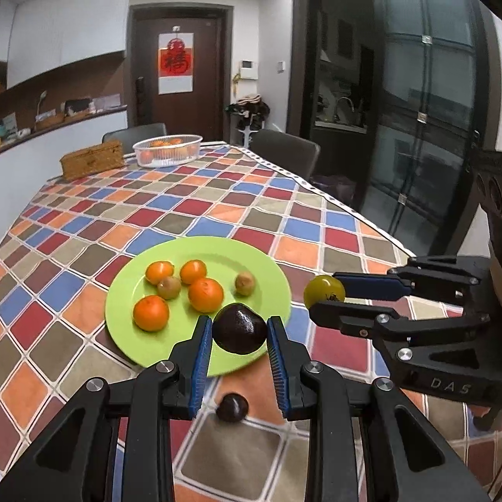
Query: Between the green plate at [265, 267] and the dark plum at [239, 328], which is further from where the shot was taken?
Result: The green plate
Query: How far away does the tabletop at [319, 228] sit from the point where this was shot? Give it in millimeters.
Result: ~435 mm
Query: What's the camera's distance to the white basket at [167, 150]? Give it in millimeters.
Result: ~719 mm
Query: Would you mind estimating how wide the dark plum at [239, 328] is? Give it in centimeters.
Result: ~2.9 cm
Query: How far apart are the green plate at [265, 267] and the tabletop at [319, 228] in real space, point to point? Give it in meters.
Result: ~0.186 m
